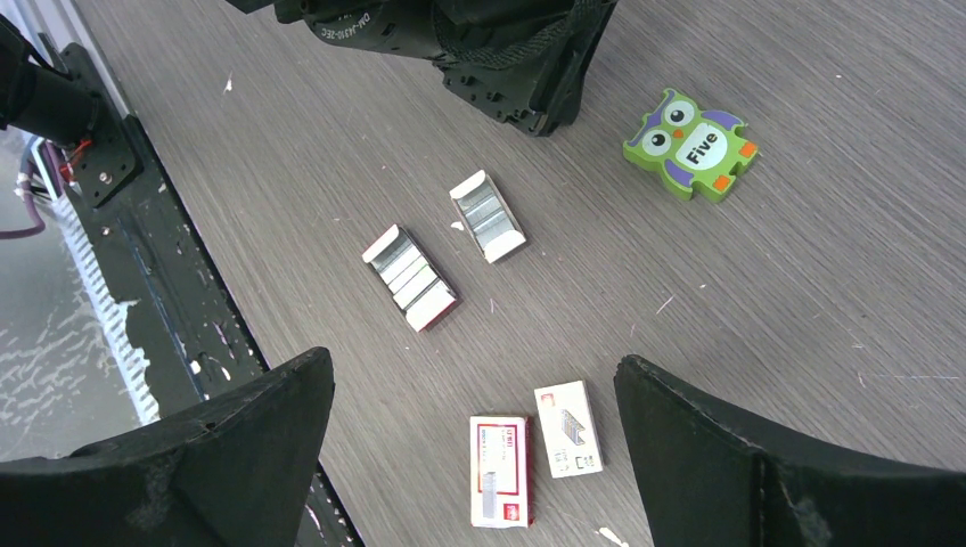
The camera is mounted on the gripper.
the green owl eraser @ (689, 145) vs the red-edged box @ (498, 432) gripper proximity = red-edged box
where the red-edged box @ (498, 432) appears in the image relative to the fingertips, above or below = below
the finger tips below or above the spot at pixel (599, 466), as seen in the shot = above
